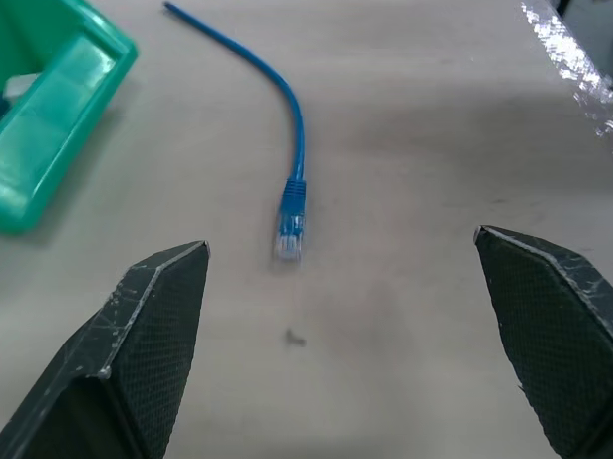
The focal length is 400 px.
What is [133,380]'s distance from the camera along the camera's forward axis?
6.0 cm

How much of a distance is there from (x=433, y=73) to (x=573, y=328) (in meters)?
0.206

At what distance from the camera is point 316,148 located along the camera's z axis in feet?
0.651

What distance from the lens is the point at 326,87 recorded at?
0.229 m

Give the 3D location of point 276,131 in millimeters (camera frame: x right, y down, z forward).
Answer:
(-16, -51, 207)

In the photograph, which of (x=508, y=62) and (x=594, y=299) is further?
(x=508, y=62)

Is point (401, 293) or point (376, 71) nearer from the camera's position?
point (401, 293)

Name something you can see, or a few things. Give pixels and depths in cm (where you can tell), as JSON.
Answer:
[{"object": "table", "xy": [437, 168]}, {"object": "blue cable", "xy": [299, 133]}, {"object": "bin", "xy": [48, 119], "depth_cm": 16.8}]

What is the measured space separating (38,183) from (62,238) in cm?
2.7

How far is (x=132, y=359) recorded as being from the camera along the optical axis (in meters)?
0.060

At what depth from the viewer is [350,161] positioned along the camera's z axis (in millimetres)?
192

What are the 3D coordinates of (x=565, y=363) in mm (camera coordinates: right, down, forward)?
(45, 23, 67)

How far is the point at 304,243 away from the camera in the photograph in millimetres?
166

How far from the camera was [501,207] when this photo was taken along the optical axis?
0.567 feet

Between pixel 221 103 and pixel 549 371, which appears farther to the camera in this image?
pixel 221 103

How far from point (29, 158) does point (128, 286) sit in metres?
0.128

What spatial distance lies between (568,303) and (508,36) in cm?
25.8

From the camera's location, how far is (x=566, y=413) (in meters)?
0.068
